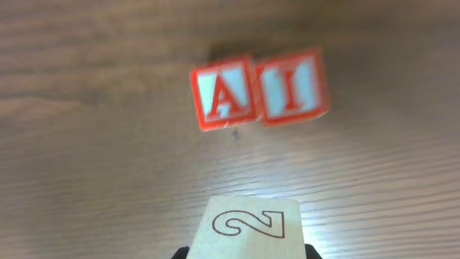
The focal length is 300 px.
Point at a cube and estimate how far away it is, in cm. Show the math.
Location: (222, 81)
Edges: (219, 61), (232, 125)
Span in the image = √((232 - 219)² + (125 - 61)²) = 65 px
True span ≈ 3.1 cm
Distance = focal length · true span / span in the image = 300 · 3.1 / 65 = 14.3 cm
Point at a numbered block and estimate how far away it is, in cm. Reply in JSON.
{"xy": [246, 254], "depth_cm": 7.2}
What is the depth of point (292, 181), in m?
0.17
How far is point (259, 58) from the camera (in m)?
0.16
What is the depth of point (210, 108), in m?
0.14
